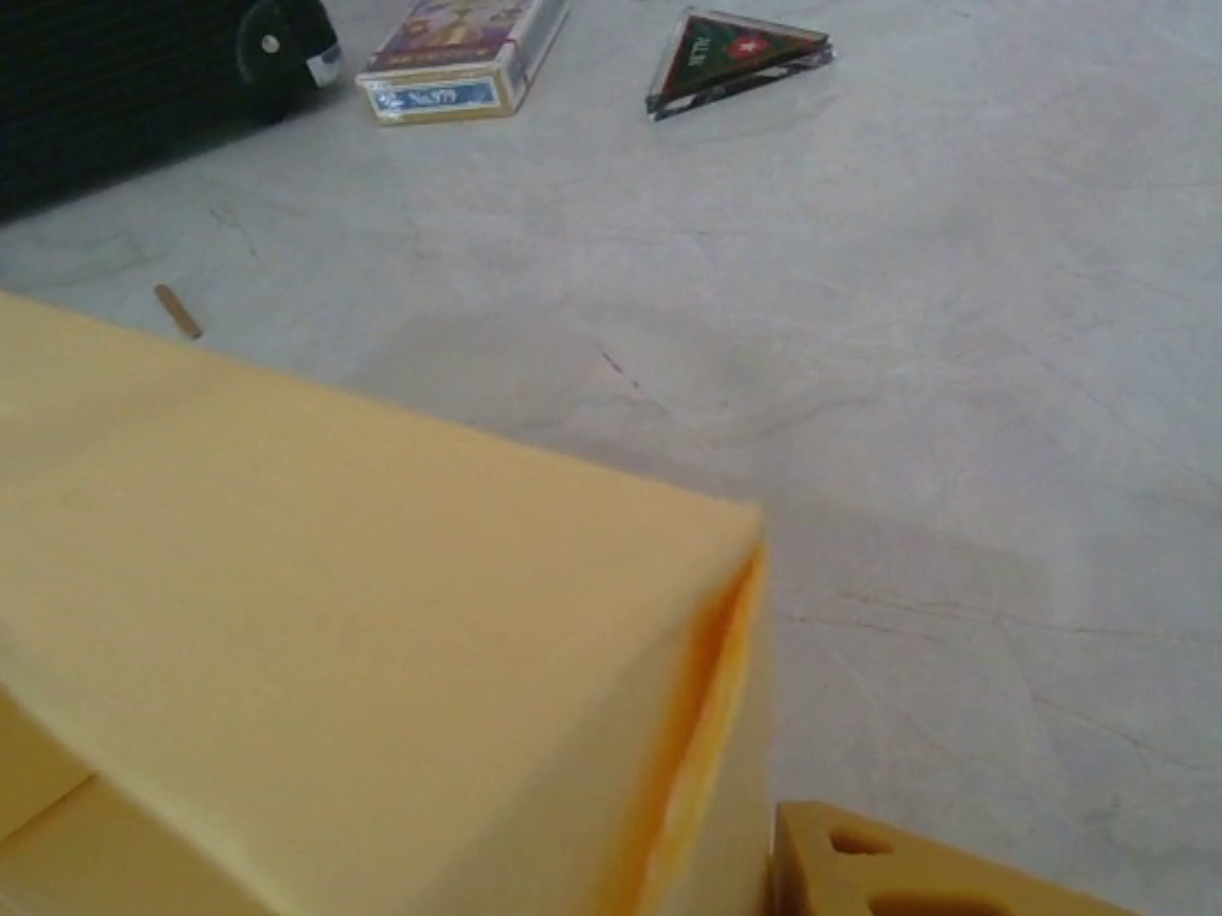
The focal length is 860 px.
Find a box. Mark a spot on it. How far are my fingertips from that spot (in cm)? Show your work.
Where the fingertips would meet: at (685, 851), depth ≈ 9.3 cm
Box: at (460, 60), depth ≈ 31.5 cm
Forward = object depth - fingertip depth = 31.5 - 9.3 = 22.2 cm
Right of the fingertips ≈ -8.0 cm
Down from the fingertips ≈ -20.8 cm
Distance = √(forward² + right² + down²) = √(22.2² + (-8.0)² + (-20.8)²) = 31.5 cm
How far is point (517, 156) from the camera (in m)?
0.302
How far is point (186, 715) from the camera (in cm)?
6.5
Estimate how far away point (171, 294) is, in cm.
28.6
